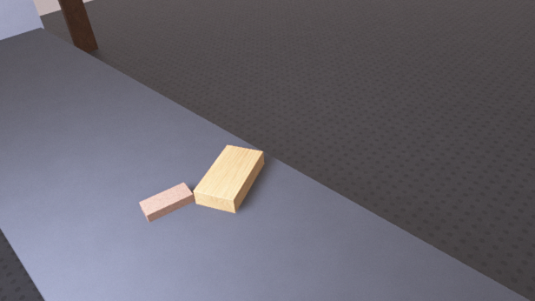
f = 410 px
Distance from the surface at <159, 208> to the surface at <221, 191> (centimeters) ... 12.6 cm
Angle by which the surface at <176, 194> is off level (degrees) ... 0 degrees
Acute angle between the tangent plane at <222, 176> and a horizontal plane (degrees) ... 0 degrees
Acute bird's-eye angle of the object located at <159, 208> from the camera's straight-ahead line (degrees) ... 59 degrees
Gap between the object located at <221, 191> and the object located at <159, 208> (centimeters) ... 0.6 cm
